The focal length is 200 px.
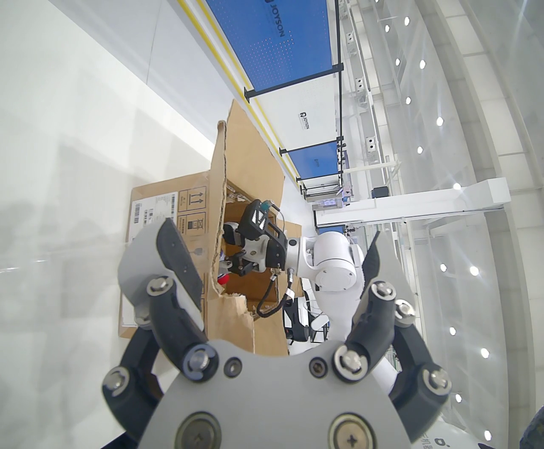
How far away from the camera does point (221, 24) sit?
66.41 inches

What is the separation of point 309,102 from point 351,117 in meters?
4.042

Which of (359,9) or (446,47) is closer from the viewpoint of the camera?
(446,47)

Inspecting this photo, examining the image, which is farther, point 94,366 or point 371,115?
point 371,115

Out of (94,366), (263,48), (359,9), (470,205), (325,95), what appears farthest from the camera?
(359,9)

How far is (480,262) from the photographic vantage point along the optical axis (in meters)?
4.554

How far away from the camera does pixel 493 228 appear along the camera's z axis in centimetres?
438.1

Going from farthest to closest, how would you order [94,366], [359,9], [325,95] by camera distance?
[359,9]
[325,95]
[94,366]

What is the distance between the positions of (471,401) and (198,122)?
8.399 meters

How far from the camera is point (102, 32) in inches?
33.23

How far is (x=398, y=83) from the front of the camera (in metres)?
6.020

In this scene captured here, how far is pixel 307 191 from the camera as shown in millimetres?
5690

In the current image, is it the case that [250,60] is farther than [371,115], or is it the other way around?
[371,115]

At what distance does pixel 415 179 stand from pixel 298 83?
526.2cm

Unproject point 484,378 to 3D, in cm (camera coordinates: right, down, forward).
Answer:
(506.9, 377.7, 433.3)

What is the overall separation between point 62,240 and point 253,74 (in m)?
2.582

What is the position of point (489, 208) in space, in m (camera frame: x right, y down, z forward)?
(4.701, -0.362, 4.186)

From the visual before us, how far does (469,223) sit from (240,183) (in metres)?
6.567

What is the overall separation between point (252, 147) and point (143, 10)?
4.928 ft

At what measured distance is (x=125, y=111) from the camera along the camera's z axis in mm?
338

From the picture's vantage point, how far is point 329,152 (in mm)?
3730

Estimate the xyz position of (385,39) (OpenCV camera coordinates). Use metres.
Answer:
(3.332, -5.721, 5.842)

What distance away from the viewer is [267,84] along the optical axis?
7.611ft
